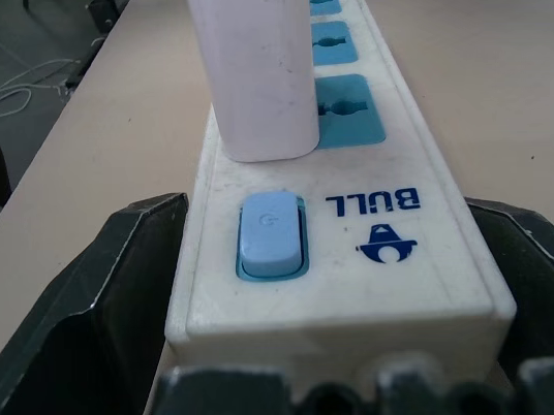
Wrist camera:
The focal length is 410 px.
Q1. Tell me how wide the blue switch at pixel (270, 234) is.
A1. Something like 1.1 cm.

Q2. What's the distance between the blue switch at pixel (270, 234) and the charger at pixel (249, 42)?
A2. About 3.5 cm, straight-line.

